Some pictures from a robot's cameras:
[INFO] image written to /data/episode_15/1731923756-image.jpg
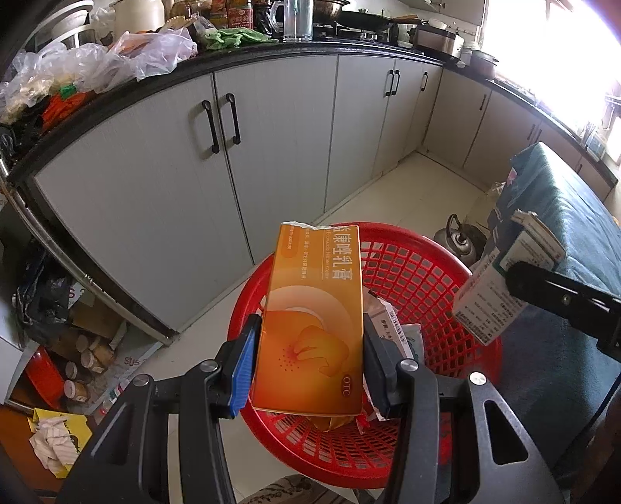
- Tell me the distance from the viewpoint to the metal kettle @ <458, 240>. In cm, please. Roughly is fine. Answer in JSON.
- {"estimate_cm": 86}
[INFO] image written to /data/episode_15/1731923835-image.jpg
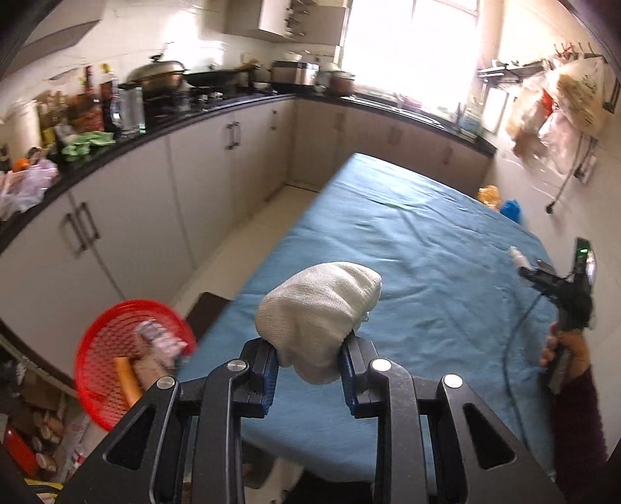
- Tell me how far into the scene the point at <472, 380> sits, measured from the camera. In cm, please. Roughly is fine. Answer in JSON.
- {"estimate_cm": 20}
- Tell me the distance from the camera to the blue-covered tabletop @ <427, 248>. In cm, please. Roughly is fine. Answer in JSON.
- {"estimate_cm": 36}
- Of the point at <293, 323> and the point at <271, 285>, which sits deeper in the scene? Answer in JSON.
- {"estimate": "point at <271, 285>"}
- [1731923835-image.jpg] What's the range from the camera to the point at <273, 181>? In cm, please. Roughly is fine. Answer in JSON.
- {"estimate_cm": 163}
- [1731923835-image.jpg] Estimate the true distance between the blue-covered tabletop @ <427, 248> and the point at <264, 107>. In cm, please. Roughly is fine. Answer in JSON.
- {"estimate_cm": 120}
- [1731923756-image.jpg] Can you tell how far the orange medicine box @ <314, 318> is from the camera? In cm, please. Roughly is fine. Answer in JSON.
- {"estimate_cm": 11}
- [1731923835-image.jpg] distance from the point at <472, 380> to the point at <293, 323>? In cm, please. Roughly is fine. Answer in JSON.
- {"estimate_cm": 25}
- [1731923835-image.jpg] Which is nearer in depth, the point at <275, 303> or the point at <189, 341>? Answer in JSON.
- {"estimate": "point at <275, 303>"}
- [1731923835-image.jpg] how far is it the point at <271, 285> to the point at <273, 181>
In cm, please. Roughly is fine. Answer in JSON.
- {"estimate_cm": 149}
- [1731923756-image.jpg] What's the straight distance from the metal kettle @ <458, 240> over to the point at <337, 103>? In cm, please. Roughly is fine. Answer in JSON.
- {"estimate_cm": 71}
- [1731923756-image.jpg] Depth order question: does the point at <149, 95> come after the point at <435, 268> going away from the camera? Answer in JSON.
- {"estimate": true}
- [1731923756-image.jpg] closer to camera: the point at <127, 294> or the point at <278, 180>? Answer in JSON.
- {"estimate": "point at <127, 294>"}
